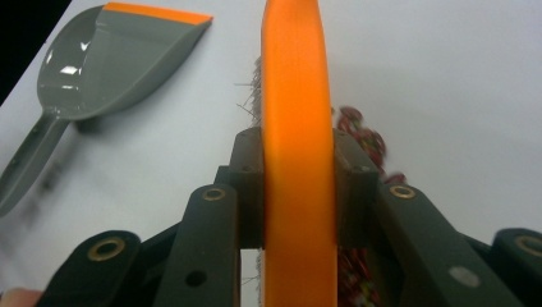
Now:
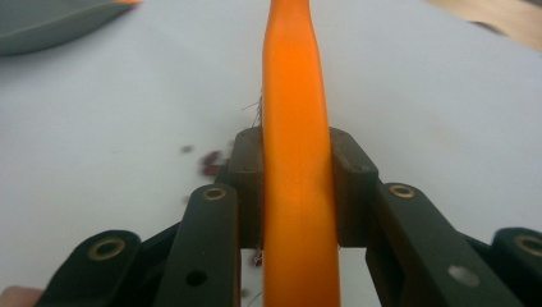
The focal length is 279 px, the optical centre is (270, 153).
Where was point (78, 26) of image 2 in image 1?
[173, 60]
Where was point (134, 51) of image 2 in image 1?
[223, 65]
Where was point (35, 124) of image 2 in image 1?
[168, 157]
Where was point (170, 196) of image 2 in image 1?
hidden
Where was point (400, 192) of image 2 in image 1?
on the gripper
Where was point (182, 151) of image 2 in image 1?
hidden
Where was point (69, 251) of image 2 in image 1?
hidden
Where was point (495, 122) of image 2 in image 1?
out of view
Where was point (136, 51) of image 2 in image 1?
[224, 65]
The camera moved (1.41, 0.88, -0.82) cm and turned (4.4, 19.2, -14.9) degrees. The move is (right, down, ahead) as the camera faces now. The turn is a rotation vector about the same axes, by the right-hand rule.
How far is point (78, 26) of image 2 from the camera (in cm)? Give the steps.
Match in image 1: (173, 60)
Lens distortion: small
Corrected for the turn = (173, 60) rotated by (-4.4, -19.2, 14.9) degrees = (87, 31)
Disparity in x = 87 − 78 = 9 px, too small to triangulate
Estimated depth ≈ 22.5 cm
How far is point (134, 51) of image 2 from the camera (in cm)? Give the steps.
Match in image 1: (223, 65)
Lens distortion: small
Corrected for the turn = (223, 65) rotated by (-4.4, -19.2, 14.9) degrees = (146, 57)
Disparity in x = 146 − 134 = 12 px
Pixels from centre = 146 − 270 = -124 px
Depth = (focal length × move right − pixels from centre × move ahead) / disparity = (279 × 1.41 − (-124) × (-0.82)) / 12 = (393.39 − 101.68) / 12 = 291.71 / 12 = 24.3 cm
